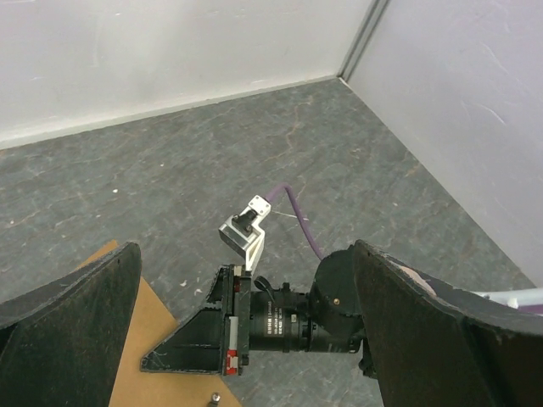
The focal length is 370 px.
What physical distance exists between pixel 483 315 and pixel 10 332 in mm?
93

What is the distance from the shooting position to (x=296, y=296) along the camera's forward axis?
351mm

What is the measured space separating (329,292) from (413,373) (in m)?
0.190

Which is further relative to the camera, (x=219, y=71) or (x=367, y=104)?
(x=367, y=104)

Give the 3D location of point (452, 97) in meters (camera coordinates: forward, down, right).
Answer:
(0.792, -0.225, 0.380)

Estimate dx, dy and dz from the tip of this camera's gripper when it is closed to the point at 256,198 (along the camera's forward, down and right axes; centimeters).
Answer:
(23.7, -2.4, -0.5)

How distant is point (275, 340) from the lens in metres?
0.334

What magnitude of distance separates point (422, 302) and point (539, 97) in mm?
750

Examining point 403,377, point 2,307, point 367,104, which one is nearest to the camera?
point 2,307

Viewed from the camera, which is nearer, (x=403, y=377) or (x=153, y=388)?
(x=403, y=377)

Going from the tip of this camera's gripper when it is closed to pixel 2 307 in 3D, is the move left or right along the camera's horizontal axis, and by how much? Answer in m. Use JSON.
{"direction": "left", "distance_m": 0.051}

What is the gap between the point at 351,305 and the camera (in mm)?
279

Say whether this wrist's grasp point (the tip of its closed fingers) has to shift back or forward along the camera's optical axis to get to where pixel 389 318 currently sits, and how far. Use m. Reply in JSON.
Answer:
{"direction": "back", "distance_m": 0.038}

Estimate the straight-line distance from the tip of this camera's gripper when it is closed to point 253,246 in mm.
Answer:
223

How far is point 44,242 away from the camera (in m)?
0.525

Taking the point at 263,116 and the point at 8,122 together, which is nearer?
the point at 8,122

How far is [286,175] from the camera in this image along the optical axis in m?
0.724

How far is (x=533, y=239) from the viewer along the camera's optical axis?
29.39 inches

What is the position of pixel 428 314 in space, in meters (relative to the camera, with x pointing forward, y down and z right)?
(0.088, 0.026, 0.037)

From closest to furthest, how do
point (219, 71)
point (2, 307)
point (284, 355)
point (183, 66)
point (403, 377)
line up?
point (2, 307)
point (403, 377)
point (284, 355)
point (183, 66)
point (219, 71)

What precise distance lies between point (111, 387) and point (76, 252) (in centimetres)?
48.0

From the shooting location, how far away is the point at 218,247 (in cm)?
59.7

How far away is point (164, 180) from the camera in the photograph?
64.4cm

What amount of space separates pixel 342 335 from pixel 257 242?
119 millimetres

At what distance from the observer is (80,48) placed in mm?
573

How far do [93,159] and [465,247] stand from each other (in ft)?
2.366

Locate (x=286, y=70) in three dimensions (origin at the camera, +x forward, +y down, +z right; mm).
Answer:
(876, -316, 34)
